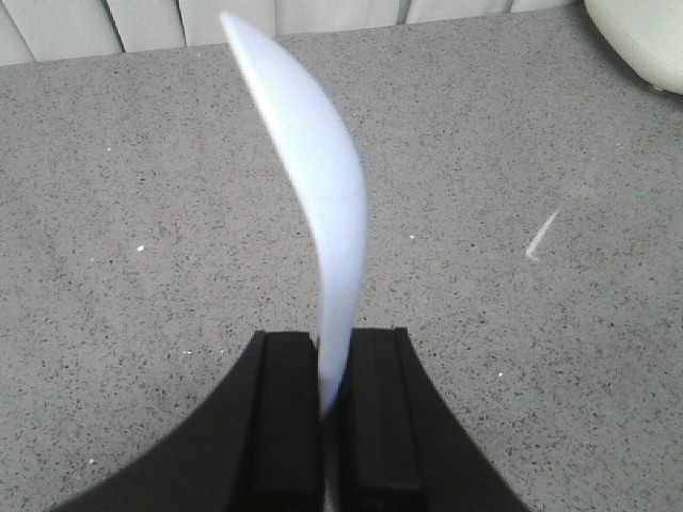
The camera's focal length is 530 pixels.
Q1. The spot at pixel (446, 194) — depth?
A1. That's 45.7 centimetres.

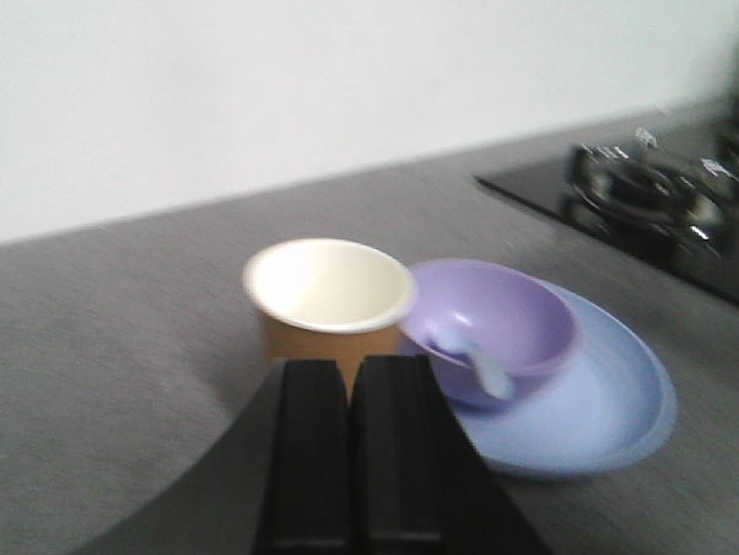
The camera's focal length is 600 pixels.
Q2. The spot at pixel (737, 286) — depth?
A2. That's 62.7 centimetres.

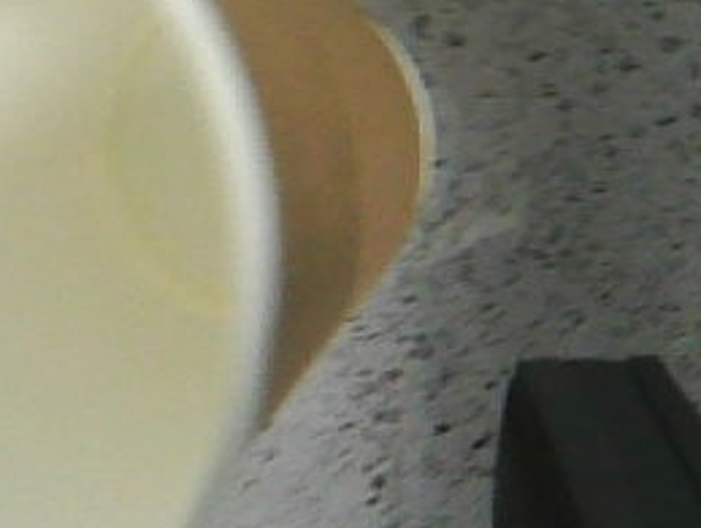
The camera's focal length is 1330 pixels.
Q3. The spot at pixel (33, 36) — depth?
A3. That's 18.4 centimetres.

